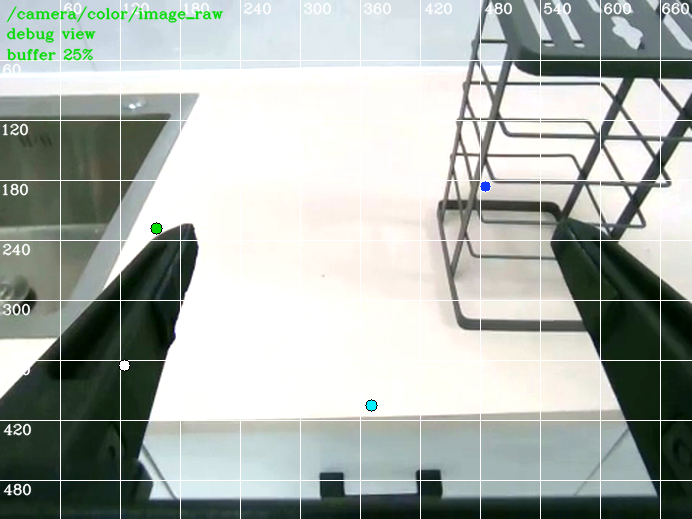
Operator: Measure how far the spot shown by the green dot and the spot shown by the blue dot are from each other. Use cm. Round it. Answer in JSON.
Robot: {"answer_cm": 32}
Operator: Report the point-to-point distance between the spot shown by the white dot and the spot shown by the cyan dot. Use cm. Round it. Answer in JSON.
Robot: {"answer_cm": 23}
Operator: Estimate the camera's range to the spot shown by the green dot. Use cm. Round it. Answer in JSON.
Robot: {"answer_cm": 42}
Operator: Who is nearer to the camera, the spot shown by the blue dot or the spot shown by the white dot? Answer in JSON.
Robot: {"answer": "spot shown by the white dot"}
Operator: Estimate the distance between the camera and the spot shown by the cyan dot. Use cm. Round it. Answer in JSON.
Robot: {"answer_cm": 29}
